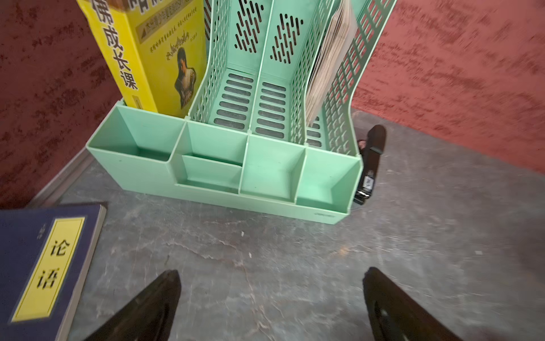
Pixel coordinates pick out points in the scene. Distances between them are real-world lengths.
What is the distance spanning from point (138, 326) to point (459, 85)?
63.6cm

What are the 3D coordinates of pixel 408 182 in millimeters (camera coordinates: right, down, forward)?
(286, 26, 397)

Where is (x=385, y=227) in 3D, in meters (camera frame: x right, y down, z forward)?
(0.198, 0.094, 0.329)

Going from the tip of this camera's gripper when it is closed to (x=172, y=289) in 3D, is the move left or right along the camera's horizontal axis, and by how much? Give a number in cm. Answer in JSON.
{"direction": "left", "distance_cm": 4.6}

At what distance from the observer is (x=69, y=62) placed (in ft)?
0.901

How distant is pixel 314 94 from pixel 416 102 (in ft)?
1.033

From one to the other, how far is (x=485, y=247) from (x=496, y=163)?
0.288m

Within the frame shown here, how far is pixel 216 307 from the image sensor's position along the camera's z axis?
223mm

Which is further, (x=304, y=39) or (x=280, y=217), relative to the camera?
(x=304, y=39)

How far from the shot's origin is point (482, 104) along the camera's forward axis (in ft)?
1.463

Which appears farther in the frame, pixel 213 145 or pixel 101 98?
pixel 101 98

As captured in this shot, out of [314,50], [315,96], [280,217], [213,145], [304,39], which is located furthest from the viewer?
[304,39]

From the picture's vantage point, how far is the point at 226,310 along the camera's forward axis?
22.4 centimetres

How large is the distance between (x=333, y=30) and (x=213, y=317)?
1.251ft

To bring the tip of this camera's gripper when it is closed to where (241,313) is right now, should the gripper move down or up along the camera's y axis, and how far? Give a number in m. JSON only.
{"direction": "down", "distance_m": 0.108}

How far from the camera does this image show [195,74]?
1.040ft

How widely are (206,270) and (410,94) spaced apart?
1.835ft

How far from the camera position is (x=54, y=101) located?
0.883 ft

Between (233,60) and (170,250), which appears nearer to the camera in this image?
(170,250)

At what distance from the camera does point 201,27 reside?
11.82 inches

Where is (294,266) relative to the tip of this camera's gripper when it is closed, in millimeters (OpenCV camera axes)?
(33, 75, 169)

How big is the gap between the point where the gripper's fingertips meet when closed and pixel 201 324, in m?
0.179

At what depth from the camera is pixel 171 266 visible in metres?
0.234

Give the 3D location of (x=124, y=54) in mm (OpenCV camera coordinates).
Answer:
(-139, -103, 182)

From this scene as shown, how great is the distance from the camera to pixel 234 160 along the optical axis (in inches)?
11.44

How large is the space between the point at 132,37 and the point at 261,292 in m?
0.286

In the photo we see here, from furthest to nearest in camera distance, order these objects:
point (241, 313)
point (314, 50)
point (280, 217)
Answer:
1. point (314, 50)
2. point (280, 217)
3. point (241, 313)
